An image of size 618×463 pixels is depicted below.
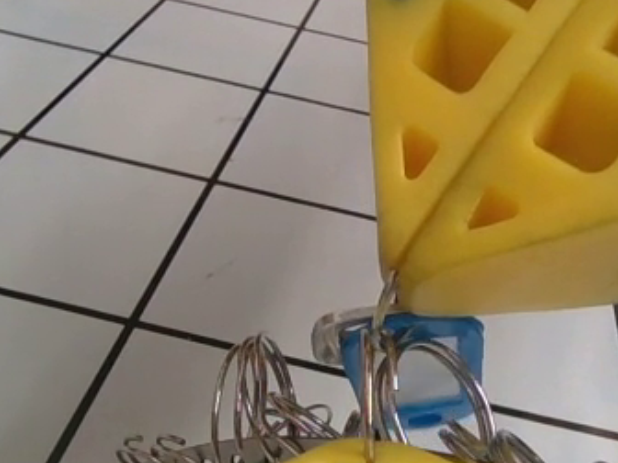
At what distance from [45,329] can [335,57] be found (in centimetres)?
28.5

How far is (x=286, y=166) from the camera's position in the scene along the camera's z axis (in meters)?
0.381

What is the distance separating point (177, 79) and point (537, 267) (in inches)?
14.81

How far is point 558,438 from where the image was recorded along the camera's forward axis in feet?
0.873

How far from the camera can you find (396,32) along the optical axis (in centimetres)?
9.3

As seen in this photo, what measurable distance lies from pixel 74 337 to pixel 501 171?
22.5cm

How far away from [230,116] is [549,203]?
0.343 m

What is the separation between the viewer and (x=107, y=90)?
417 millimetres

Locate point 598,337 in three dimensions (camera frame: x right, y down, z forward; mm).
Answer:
(126, 46, 310)

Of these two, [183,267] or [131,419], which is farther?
[183,267]

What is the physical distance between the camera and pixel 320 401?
0.267 metres

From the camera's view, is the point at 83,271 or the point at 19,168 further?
the point at 19,168

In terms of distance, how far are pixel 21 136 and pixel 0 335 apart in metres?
0.133

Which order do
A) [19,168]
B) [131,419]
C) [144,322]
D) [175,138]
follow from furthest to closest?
[175,138] > [19,168] > [144,322] > [131,419]

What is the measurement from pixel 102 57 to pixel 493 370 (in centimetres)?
30.1

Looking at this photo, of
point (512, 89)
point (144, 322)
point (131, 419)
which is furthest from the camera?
point (144, 322)

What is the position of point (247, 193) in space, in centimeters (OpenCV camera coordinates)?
(-3.0, -1.9, 35.9)

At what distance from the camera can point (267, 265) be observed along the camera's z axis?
32.0cm

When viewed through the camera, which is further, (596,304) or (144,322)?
(144,322)

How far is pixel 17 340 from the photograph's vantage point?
27.2cm

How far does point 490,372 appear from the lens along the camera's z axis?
287 millimetres

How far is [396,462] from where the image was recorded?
8.5 centimetres

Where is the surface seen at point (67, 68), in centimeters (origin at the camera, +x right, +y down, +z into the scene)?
(-13.9, -9.4, 42.8)
